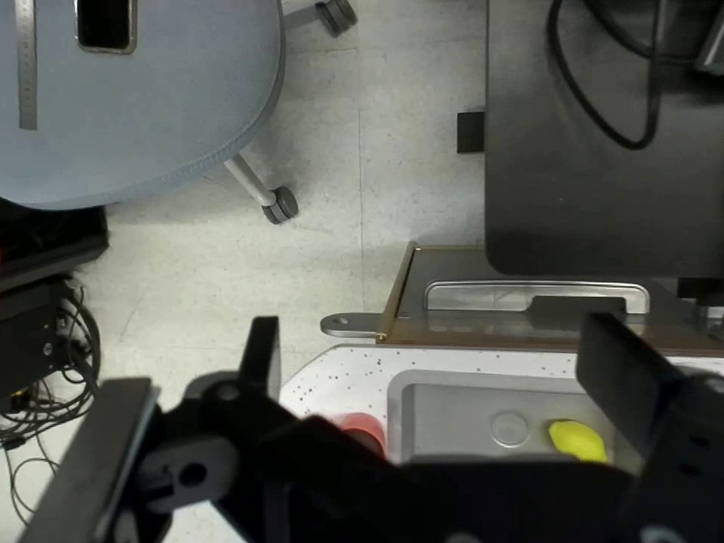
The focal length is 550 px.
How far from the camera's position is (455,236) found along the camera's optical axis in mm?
1061

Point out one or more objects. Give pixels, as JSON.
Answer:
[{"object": "block", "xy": [369, 441]}]

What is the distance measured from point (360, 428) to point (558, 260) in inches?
11.38

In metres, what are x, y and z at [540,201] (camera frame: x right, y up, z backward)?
(0.111, 0.044, -0.353)

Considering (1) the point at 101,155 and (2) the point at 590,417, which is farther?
(1) the point at 101,155

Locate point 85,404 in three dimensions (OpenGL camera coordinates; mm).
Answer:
(-655, -315, -1282)

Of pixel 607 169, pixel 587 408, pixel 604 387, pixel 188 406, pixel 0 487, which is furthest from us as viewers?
pixel 0 487

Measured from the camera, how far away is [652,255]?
34.8 cm

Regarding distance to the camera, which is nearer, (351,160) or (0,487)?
(351,160)

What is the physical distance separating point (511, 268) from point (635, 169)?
92 mm

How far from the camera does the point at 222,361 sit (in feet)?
3.940

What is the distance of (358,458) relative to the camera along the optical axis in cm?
8.8

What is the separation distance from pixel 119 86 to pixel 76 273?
0.723 meters

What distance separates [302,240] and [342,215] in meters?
0.099

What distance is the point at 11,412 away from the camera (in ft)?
4.149

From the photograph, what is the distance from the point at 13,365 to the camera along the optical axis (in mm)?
1060

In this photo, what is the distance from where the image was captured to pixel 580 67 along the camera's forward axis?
0.330m

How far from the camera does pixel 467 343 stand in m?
0.548
